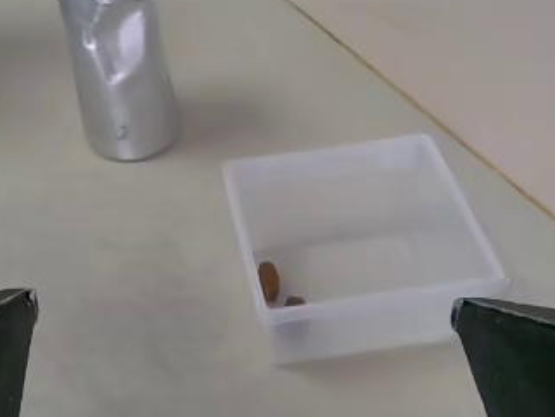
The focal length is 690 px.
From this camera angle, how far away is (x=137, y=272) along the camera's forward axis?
0.30 m

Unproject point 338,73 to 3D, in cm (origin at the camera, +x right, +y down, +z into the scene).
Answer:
(3.4, -7.8, 41.1)

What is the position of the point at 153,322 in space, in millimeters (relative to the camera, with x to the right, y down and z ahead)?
(-53, 49, 285)

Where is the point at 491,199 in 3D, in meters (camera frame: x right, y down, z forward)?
(0.105, -0.004, 0.352)

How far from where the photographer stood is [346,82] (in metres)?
0.40

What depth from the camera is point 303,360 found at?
0.27 metres

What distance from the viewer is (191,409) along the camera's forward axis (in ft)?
0.84

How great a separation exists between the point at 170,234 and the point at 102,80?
0.08 metres

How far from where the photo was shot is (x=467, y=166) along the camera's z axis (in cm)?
37.3

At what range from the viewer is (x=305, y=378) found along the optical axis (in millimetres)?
266

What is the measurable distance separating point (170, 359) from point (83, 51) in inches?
5.86

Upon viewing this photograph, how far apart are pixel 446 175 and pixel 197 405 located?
150 millimetres

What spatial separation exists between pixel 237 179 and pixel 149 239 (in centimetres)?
5.0

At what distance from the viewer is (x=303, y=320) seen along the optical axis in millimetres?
263

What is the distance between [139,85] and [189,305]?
0.11 m

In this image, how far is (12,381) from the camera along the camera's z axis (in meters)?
0.09

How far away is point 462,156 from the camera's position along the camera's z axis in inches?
14.94
